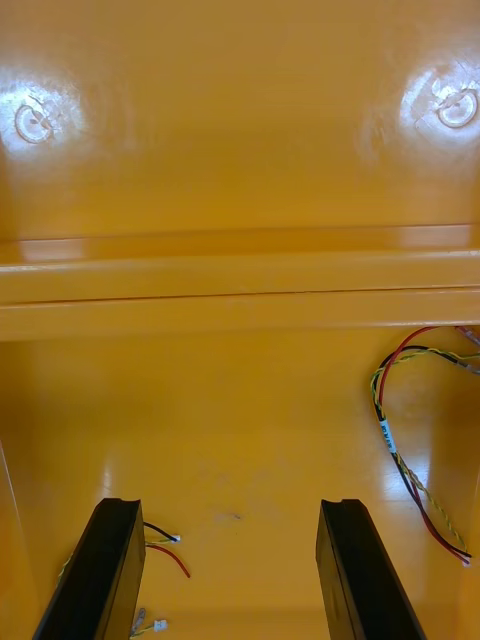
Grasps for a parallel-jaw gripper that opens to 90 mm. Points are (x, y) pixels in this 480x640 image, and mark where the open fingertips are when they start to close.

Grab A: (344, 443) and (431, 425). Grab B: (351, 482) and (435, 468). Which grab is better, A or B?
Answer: A

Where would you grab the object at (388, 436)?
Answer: [[355, 422], [405, 413]]

